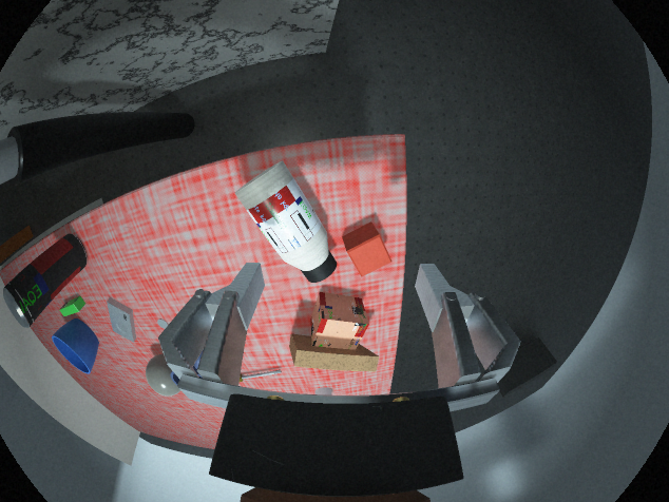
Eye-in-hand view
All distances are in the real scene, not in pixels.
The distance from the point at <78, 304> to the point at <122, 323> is 0.104 meters.
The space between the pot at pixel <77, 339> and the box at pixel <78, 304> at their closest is 0.014 meters.
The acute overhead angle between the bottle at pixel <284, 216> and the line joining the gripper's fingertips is 62°.
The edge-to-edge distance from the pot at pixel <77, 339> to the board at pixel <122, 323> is 0.094 meters.
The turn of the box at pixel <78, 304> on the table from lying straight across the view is 14°.
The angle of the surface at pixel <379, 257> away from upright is 90°.
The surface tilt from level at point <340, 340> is 0°.
